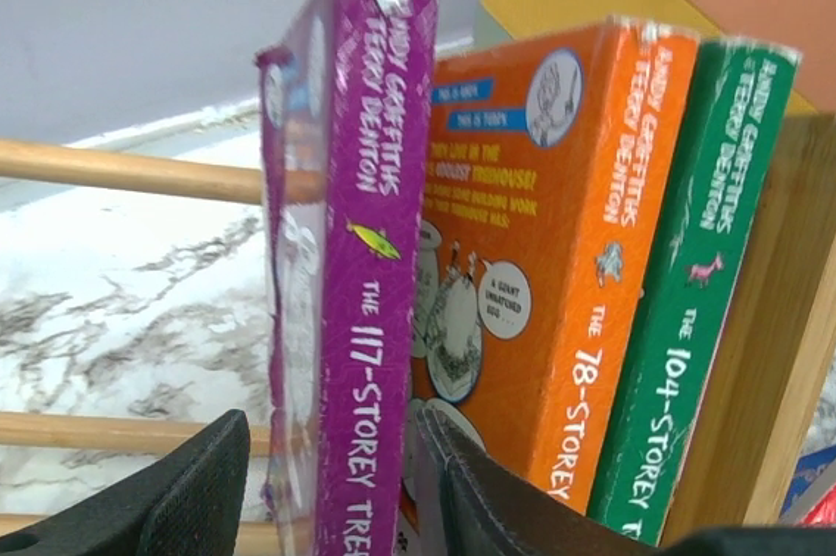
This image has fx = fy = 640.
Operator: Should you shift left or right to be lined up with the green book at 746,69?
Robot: right
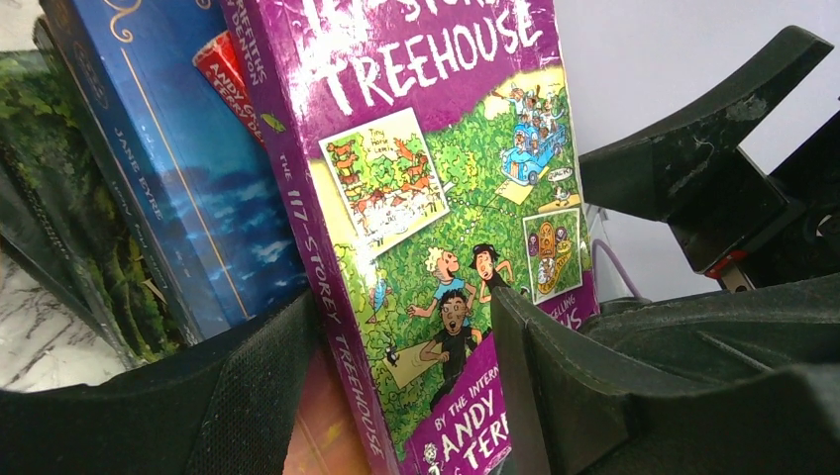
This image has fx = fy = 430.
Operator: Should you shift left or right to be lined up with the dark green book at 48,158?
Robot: left
